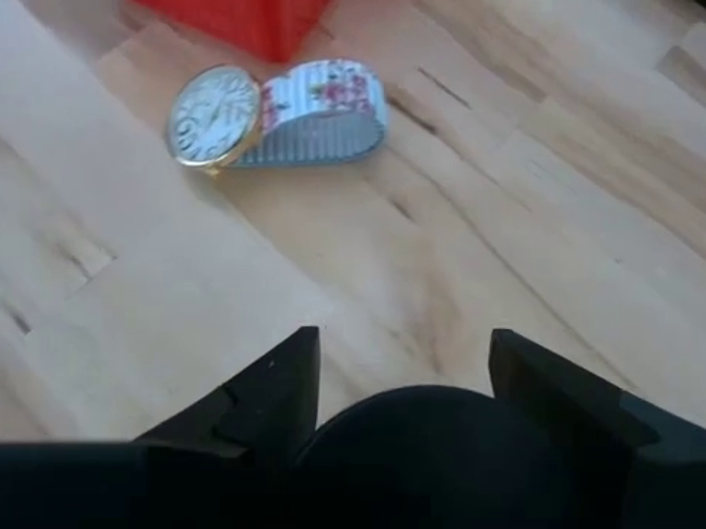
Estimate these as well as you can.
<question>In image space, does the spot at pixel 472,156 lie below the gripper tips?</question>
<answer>no</answer>
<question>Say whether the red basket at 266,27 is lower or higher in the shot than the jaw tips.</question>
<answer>higher</answer>
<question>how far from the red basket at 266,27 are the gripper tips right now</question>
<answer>138 mm</answer>
